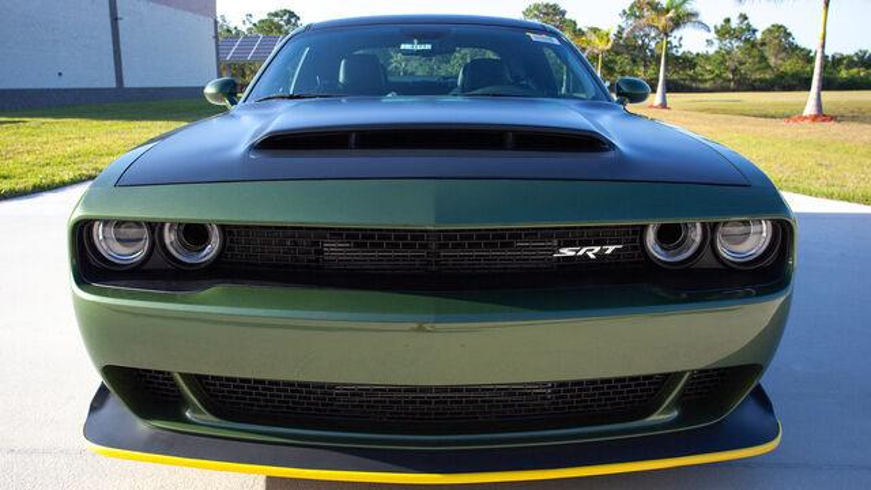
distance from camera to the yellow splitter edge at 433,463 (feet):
6.9
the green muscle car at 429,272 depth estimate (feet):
7.1
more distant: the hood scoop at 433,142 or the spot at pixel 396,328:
hood scoop at 433,142
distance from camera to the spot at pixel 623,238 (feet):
7.3
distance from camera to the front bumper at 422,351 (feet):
6.7
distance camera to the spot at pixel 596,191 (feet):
6.9
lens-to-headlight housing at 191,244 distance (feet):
7.3
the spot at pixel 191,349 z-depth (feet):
6.9
